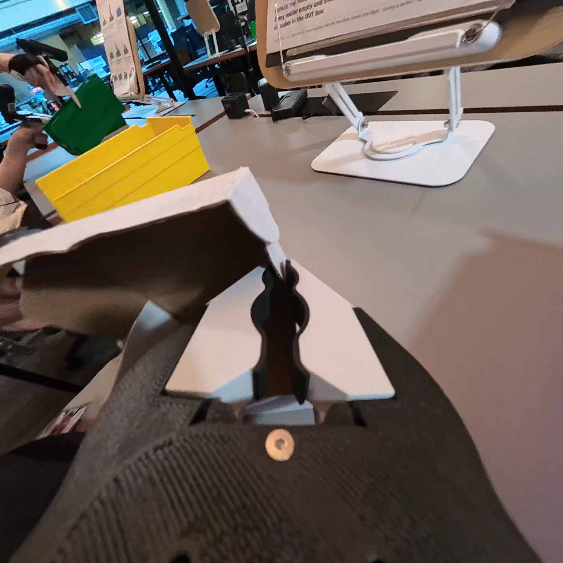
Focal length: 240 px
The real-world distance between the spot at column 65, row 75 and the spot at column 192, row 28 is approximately 240.2 centimeters.
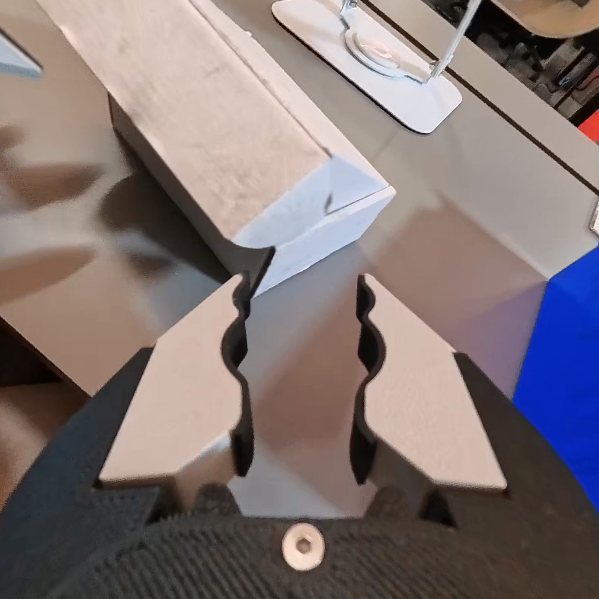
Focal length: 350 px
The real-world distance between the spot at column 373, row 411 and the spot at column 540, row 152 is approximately 55.9 centimeters.
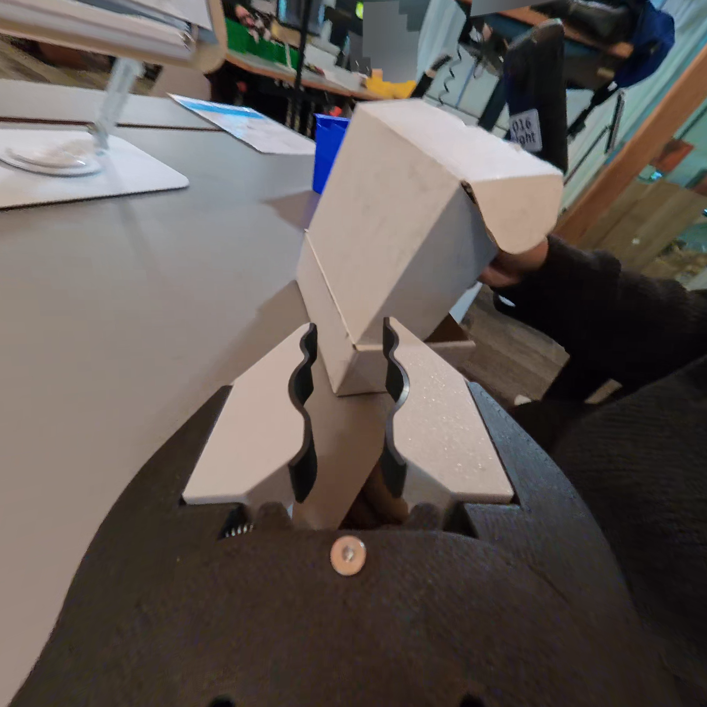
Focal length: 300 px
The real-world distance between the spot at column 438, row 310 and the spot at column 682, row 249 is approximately 475.7 centimeters.
